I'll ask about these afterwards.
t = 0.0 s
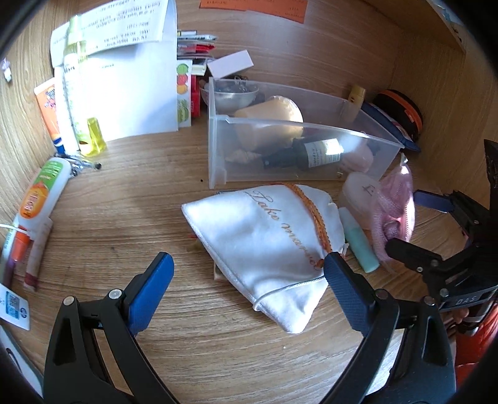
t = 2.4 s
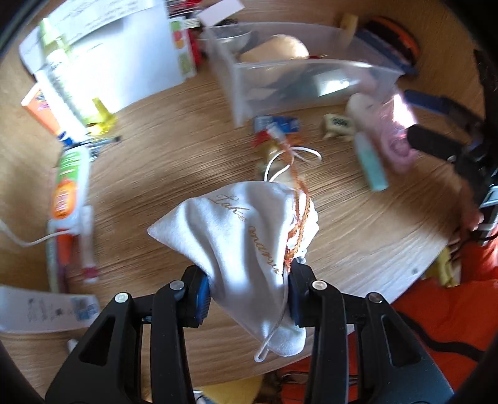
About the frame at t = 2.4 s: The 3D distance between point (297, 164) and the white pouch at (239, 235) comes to 0.111 metres.
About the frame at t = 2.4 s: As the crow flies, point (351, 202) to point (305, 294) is 0.118 metres.
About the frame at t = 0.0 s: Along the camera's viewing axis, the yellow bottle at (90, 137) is 0.190 metres out.
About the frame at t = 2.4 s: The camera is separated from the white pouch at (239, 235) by 0.091 metres.
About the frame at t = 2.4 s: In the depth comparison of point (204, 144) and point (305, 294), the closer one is point (305, 294).
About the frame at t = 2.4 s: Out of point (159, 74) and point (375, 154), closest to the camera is point (375, 154).
